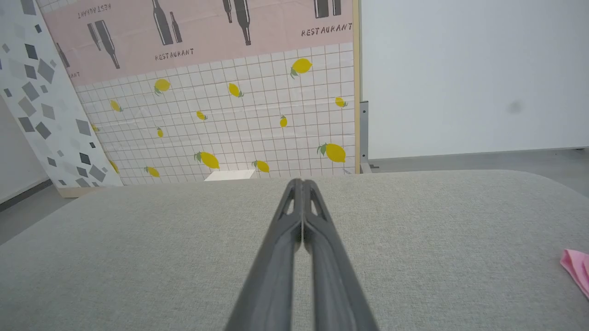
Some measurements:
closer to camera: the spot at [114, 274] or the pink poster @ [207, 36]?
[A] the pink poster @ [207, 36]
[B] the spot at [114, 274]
[B]
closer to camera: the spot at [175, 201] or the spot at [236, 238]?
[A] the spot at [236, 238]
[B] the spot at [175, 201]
[A]
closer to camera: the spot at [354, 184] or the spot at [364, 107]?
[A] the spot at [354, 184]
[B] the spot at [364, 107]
[A]
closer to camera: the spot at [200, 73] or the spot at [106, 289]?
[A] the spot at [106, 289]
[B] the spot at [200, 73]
[A]
